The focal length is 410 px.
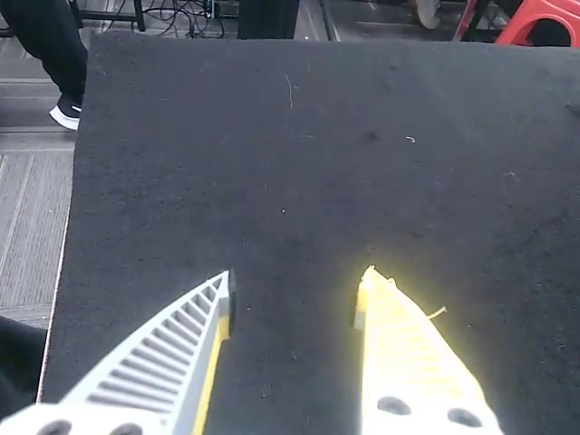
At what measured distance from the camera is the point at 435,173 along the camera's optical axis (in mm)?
324

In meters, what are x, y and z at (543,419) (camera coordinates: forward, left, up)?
(0.220, -0.142, -0.111)

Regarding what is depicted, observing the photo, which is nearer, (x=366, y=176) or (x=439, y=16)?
(x=366, y=176)

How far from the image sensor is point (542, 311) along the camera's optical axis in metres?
0.259

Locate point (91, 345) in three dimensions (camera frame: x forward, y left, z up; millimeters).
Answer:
(221, 102, -71)

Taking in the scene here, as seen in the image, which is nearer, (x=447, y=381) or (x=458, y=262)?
(x=447, y=381)

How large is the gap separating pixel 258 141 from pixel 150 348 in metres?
0.253

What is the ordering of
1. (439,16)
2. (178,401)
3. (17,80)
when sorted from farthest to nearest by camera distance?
1. (439,16)
2. (17,80)
3. (178,401)

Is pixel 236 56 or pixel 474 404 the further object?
pixel 236 56

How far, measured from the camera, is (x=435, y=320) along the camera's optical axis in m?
0.252

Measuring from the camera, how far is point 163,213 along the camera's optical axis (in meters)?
0.278

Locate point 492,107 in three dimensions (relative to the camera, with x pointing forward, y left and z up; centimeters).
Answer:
(37.9, -19.5, 9.6)

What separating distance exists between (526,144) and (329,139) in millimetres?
169

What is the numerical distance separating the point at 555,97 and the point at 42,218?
1095 millimetres

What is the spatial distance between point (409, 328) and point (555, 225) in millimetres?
259

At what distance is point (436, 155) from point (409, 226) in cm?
8.0

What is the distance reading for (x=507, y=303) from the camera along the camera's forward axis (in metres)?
0.262

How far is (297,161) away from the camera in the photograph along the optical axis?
319 millimetres

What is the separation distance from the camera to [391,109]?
366mm

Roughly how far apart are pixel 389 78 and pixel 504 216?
17.0 centimetres

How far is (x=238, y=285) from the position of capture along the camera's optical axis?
0.253m

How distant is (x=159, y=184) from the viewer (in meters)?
0.292

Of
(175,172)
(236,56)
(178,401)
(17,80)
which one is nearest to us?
(178,401)
